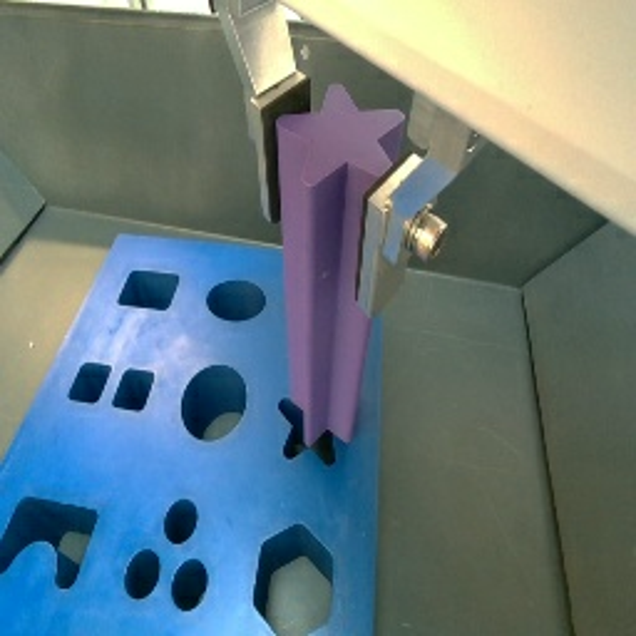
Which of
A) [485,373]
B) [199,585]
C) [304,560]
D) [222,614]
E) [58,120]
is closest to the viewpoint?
[222,614]

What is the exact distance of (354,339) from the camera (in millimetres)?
172

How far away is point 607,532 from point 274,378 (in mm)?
215

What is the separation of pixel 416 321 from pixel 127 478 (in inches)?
9.58

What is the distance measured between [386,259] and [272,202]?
4.9 cm

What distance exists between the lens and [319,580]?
243mm

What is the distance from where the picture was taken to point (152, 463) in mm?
234

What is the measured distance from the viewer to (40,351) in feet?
1.11

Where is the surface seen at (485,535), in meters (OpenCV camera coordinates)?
(0.117, 0.109, 0.257)

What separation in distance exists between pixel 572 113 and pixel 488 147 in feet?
0.92

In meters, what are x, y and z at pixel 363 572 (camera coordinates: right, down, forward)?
(0.028, 0.101, 0.203)

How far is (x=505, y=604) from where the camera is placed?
23.7 centimetres

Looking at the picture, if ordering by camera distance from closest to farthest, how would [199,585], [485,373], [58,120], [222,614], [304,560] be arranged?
[222,614] < [199,585] < [304,560] < [485,373] < [58,120]

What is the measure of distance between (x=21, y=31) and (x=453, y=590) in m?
0.49

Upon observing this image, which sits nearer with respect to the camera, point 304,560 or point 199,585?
point 199,585

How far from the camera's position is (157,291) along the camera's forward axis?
0.33 meters

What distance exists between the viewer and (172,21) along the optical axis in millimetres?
316

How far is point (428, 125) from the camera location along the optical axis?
3.70 inches

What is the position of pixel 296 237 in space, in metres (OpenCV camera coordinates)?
(-0.005, -0.022, 0.138)

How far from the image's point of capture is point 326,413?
0.715 ft

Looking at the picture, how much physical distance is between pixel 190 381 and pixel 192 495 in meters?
0.06

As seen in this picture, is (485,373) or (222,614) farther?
(485,373)

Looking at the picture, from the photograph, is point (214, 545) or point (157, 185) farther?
point (157, 185)
